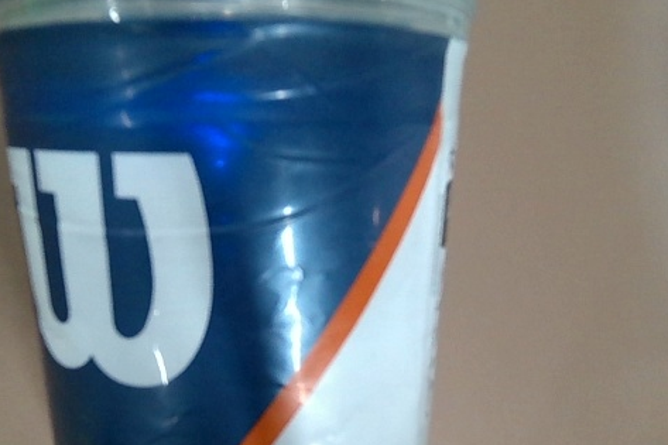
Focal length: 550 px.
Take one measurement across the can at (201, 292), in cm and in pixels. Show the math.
Real span ≈ 6.8 cm
Edges: (33, 292), (439, 292)
Span in pixels = 439 − 33 = 406 px
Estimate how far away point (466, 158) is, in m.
0.284
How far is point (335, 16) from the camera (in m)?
0.072
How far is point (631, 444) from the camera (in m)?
0.339
